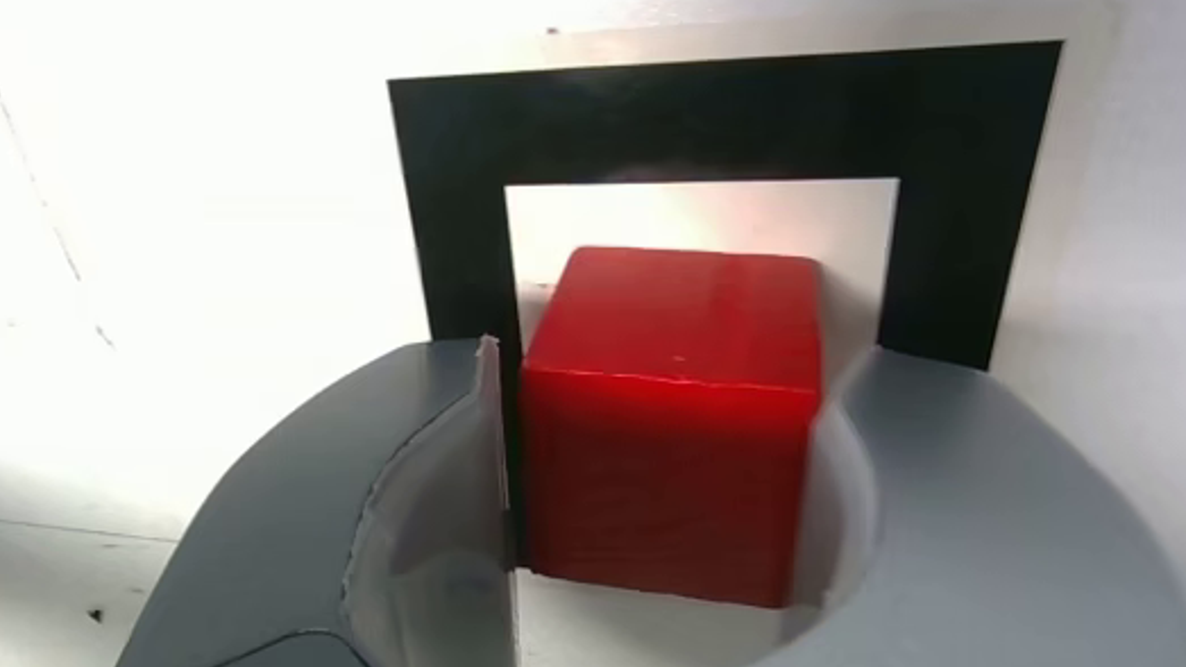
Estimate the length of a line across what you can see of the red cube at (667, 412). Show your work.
True size ≈ 5.5 cm
Edge pixels: (646, 591), (687, 253)
Size in the image = sqrt((687 - 646)^2 + (591 - 253)^2) = 340 px
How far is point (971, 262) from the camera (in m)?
0.136
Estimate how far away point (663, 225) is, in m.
0.146
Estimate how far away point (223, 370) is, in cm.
19.1
